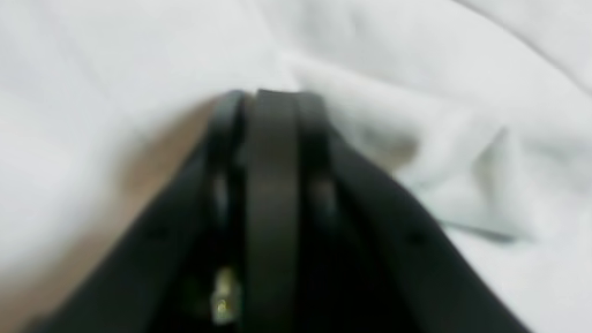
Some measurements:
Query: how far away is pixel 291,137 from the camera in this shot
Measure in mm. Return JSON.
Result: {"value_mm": 100}
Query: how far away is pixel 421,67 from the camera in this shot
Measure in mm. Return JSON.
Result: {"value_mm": 133}
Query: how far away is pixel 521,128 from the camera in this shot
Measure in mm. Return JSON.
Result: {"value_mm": 137}
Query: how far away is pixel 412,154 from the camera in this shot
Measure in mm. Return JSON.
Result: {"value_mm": 131}
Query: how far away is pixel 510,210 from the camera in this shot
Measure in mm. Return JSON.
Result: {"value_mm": 137}
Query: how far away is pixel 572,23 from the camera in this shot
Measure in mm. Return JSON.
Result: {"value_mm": 140}
